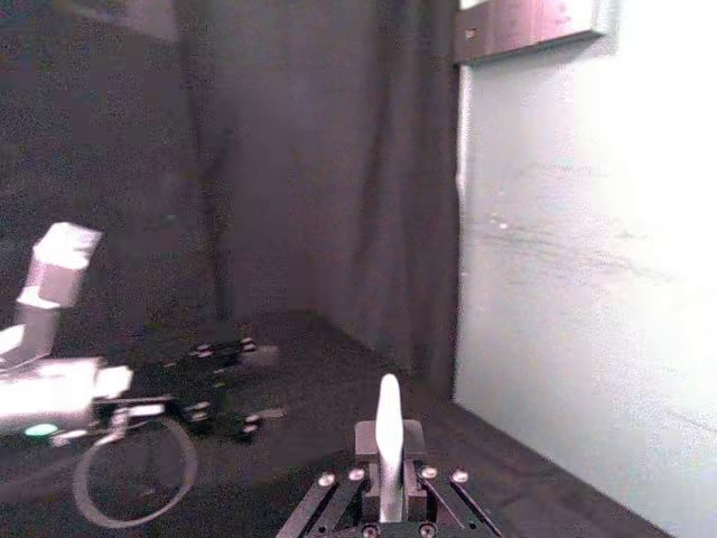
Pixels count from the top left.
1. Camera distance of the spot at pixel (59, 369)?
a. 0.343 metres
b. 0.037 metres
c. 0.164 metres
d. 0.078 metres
a
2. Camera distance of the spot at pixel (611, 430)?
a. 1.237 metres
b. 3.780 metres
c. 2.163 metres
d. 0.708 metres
d
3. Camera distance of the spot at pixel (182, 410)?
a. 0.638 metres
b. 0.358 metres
b
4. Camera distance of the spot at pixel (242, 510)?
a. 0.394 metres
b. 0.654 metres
a
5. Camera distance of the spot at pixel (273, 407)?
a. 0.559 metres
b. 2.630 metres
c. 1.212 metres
a
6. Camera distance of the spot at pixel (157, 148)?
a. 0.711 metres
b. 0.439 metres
a
